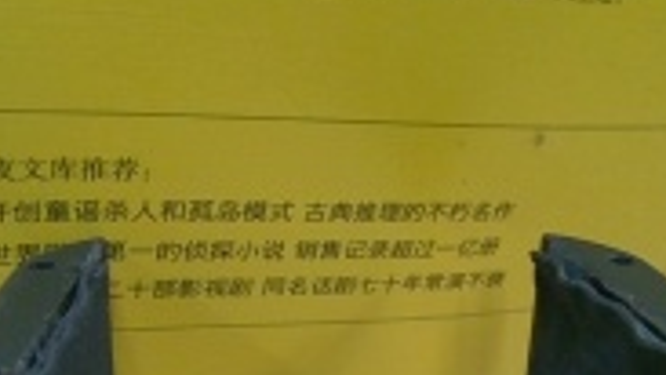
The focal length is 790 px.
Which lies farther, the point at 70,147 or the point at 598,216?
the point at 598,216

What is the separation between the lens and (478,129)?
0.11 meters

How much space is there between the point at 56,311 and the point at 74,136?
29mm

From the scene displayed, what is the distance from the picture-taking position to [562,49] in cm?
11.1

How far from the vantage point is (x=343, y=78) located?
4.03 inches

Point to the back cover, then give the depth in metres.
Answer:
(307, 20), 0.096 metres

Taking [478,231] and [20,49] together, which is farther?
[478,231]

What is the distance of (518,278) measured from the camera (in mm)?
122

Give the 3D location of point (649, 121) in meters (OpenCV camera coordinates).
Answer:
(0.047, -0.010, 0.124)

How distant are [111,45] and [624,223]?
77 millimetres

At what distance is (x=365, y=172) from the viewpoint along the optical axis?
0.366 feet

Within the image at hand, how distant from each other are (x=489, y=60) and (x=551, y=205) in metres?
0.03

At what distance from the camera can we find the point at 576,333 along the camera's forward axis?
89 millimetres

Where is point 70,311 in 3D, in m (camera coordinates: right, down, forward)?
(-0.025, 0.012, 0.074)

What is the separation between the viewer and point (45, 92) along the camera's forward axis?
90 mm

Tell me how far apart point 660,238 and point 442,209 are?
35 mm

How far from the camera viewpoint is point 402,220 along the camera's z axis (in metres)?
0.12
